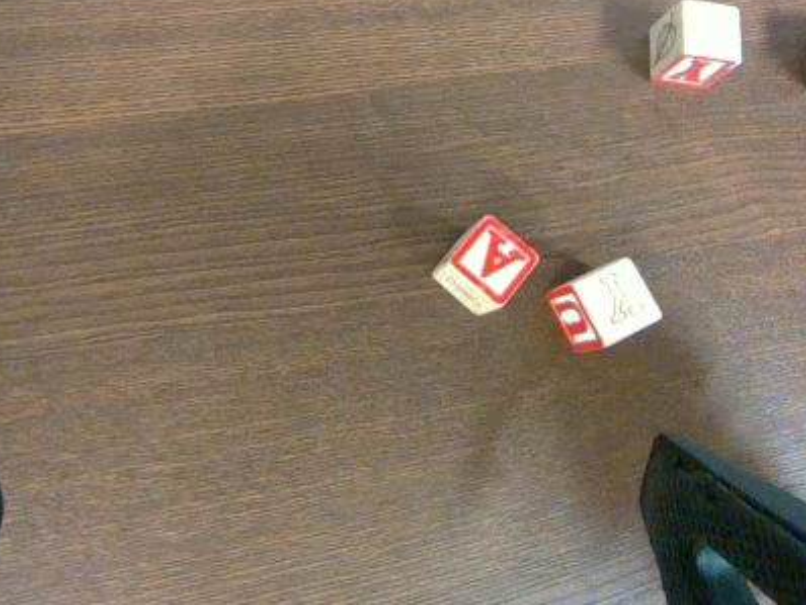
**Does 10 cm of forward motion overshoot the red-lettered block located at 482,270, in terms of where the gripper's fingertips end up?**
nope

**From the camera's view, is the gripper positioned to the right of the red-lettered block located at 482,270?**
nope

